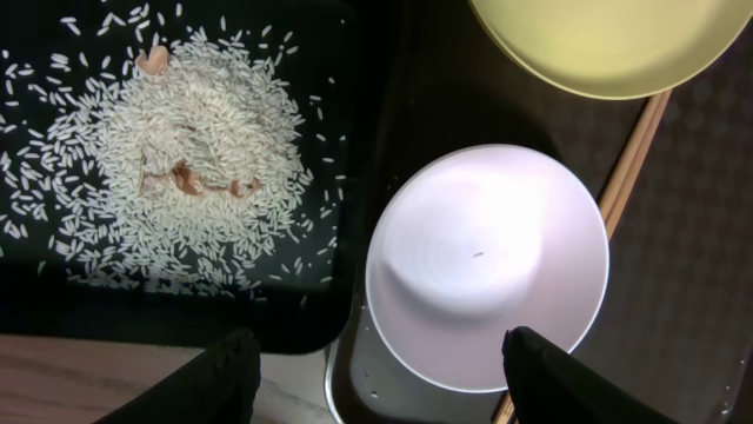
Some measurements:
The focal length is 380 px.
Sideways distance, fingertips to the black tray at (51, 306)? (in inches)
Answer:
left by 6.3 inches
i need the depth for the round white bowl at (487, 260)
(in inches)
Answer:
8.9 inches
Determine the left-right offset of the round white bowl at (487, 260) from the fingertips. (in inches)
Answer:
right by 2.5 inches
if the hand moves 4.5 inches straight ahead, does it still fall short of the black tray at (51, 306)
Answer:
no
